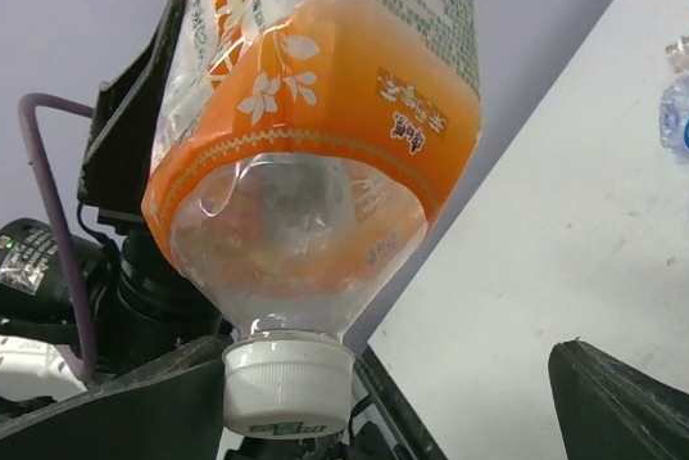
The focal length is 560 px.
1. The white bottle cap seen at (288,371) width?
About 3 cm.
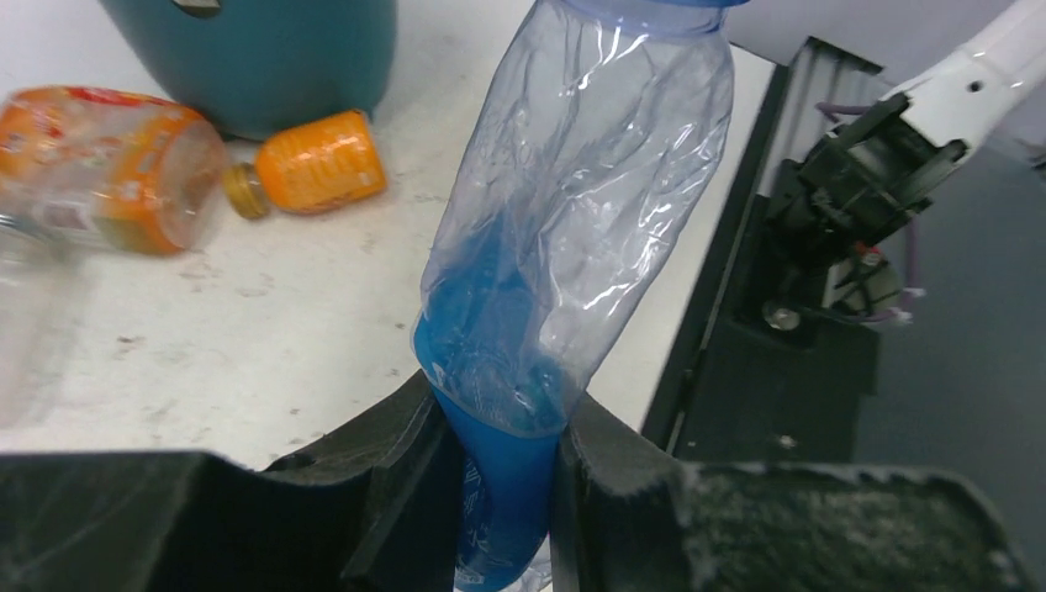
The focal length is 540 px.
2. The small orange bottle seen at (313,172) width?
About 6 cm.
